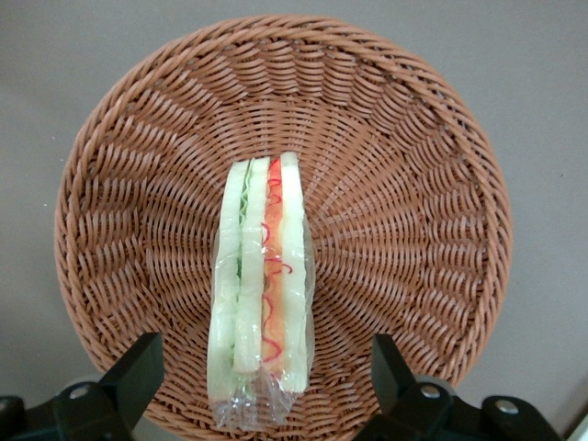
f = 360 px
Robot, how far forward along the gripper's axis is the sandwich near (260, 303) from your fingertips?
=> Approximately 0.018 meters.
